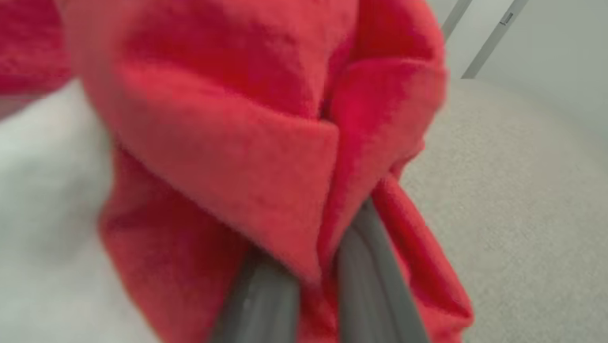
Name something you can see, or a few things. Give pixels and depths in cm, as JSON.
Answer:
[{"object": "seat", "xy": [569, 242], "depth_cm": 33.3}]

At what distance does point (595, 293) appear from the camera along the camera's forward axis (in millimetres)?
292

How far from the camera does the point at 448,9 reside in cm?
94.2

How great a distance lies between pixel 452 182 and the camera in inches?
12.86

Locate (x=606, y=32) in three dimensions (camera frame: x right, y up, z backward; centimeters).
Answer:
(56.0, 25.5, -65.4)

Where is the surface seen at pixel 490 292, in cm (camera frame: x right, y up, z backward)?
(12.0, -7.8, -25.0)

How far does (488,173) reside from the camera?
362mm

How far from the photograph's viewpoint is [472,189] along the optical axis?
33.0cm

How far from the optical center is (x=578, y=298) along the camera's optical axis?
280mm

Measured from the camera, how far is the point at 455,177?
1.096ft

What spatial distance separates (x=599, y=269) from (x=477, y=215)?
0.397ft

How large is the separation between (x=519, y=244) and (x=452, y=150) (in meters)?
0.10

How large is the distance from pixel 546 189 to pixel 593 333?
169 mm

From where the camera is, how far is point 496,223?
310 millimetres
